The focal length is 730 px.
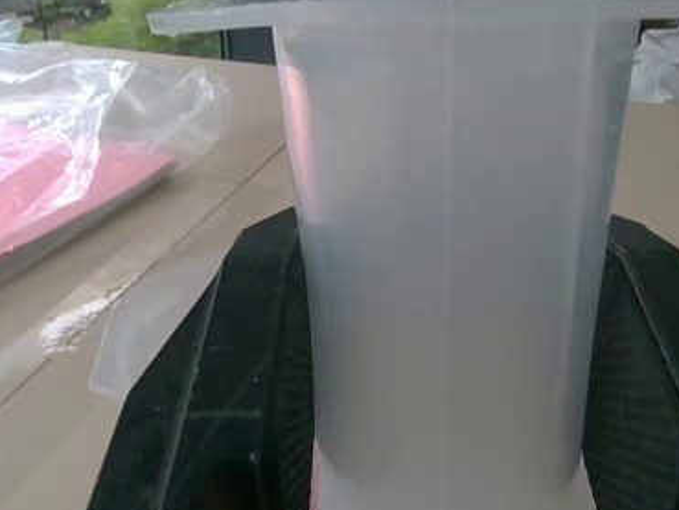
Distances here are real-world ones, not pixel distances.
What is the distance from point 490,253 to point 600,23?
2.4cm

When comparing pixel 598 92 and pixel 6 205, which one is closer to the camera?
pixel 598 92

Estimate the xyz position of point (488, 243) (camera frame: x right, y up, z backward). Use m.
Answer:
(0.014, 0.001, -0.071)

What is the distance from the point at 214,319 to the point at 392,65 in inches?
1.17

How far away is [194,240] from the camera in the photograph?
15.37 inches

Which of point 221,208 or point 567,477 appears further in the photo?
point 221,208

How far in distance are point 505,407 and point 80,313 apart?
0.286m

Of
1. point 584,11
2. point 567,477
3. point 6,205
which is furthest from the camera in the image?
point 6,205

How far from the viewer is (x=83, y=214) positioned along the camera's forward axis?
0.387 meters

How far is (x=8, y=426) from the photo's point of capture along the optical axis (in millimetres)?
271

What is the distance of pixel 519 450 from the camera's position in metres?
0.082

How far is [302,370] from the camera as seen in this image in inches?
3.11

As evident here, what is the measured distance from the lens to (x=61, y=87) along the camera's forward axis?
481 millimetres

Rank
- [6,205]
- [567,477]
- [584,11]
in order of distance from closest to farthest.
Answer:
[584,11], [567,477], [6,205]

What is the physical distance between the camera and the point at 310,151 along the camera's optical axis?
74 mm

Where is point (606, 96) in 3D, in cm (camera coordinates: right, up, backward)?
(2.5, 1.5, -6.7)

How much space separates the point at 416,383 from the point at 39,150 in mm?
403

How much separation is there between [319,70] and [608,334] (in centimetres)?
4.0

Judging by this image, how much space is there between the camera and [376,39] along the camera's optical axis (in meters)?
0.066

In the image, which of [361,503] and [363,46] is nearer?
[363,46]

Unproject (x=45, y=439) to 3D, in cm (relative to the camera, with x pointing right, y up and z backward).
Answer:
(-10.4, -6.5, -26.7)

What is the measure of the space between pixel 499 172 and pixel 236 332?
29 millimetres

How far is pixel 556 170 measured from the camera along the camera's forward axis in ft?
0.224
